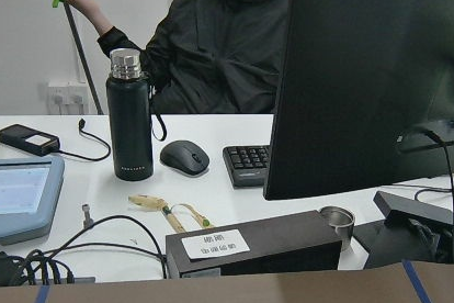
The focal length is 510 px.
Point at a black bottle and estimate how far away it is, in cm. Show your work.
Pixel: (126, 85)
Edge pixels: (125, 48), (133, 181)
Apparent size = sqrt((133 - 125)^2 + (181 - 48)^2) = 133 px
Physical size ≈ 23.1 cm
Distance from the camera = focal length * physical size / apparent size = 510 * 23.1 / 133 = 88.6 cm
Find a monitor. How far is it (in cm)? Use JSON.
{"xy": [401, 22], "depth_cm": 55.1}
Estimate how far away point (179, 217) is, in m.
0.825
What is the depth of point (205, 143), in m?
1.064
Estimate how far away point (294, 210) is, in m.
0.867
